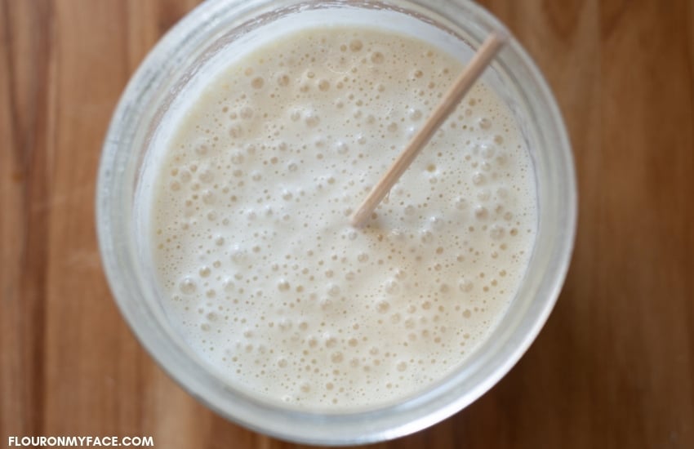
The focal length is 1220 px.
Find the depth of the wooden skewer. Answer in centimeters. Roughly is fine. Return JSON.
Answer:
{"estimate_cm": 22}
